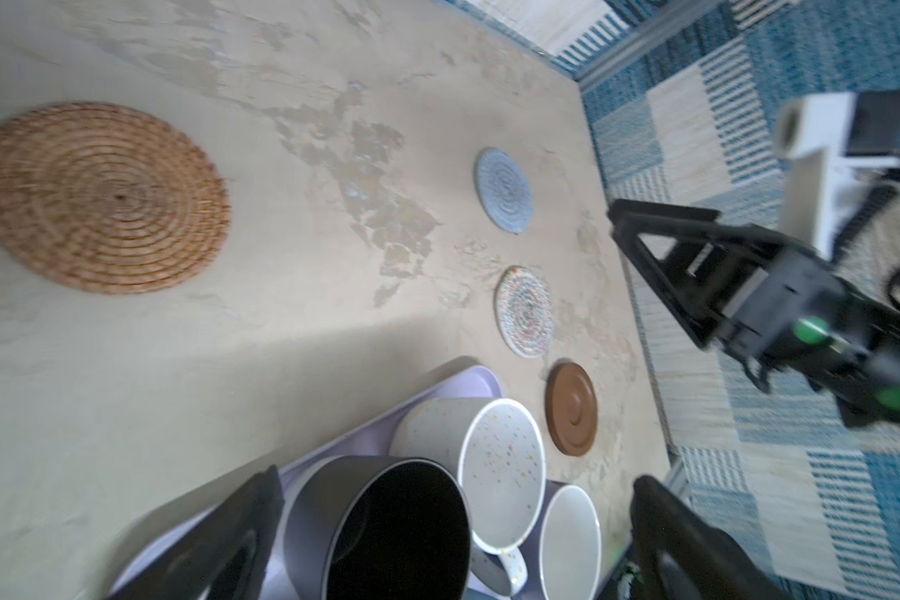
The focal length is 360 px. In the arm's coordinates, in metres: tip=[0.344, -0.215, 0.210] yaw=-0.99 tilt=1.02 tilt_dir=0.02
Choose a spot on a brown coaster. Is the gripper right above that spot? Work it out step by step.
Brown coaster: pixel (100, 193)
Spot straight below the gripper: (253, 457)
Error right in the image ≈ -0.104 m
Error up in the image ≈ 0.134 m
Image right, in the arm's axes = (cos(yaw), sin(yaw)) = (cos(-0.99), sin(-0.99)) = (0.549, -0.836)
Image up, in the arm's axes = (-sin(yaw), cos(yaw)) = (0.836, 0.549)
Move = error right × image right + error up × image up = -0.104 × (0.549, -0.836) + 0.134 × (0.836, 0.549) = (0.055, 0.161) m
New position = tip + move = (0.344, -0.215) + (0.055, 0.161) = (0.399, -0.054) m
Distance to move = √(0.055² + 0.161²) = 0.170 m
Lined up (within 0.02 m)? 0.170 ≥ 0.02, so no
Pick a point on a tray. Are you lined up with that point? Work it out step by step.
Tray: pixel (476, 381)
Spot straight below the gripper: (253, 457)
Error right in the image ≈ 0.196 m
Error up in the image ≈ 0.057 m
Image right, in the arm's axes = (cos(yaw), sin(yaw)) = (cos(-0.99), sin(-0.99)) = (0.549, -0.836)
Image up, in the arm's axes = (-sin(yaw), cos(yaw)) = (0.836, 0.549)
Move = error right × image right + error up × image up = 0.196 × (0.549, -0.836) + 0.057 × (0.836, 0.549) = (0.155, -0.133) m
New position = tip + move = (0.344, -0.215) + (0.155, -0.133) = (0.499, -0.348) m
Distance to move = √(0.155² + (-0.133)²) = 0.204 m
Lined up (within 0.02 m)? 0.204 ≥ 0.02, so no
